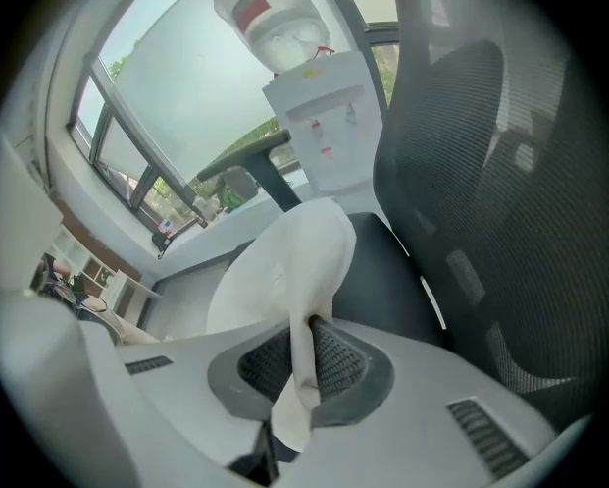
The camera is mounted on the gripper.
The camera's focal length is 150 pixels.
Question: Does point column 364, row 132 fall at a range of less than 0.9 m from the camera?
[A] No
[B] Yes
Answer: [B]

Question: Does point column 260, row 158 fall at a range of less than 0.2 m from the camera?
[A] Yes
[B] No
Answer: [B]

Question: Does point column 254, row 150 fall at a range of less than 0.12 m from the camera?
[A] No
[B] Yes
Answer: [A]

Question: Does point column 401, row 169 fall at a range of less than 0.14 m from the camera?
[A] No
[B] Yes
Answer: [A]

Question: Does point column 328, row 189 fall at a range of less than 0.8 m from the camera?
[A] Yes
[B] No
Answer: [A]

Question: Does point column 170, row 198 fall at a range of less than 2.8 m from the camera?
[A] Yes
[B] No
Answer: [A]

